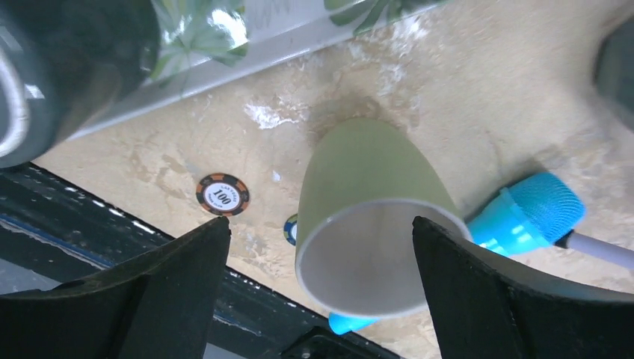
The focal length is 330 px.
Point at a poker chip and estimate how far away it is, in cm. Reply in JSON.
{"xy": [223, 194], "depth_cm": 24.6}
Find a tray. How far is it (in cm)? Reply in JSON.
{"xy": [224, 56], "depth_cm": 18.3}
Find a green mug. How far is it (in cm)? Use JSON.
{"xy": [359, 194], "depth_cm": 13.2}
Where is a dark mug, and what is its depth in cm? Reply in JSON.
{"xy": [45, 75], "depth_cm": 10.9}
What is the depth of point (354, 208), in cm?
12.7
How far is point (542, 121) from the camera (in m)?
0.218
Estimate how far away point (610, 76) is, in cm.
17.8
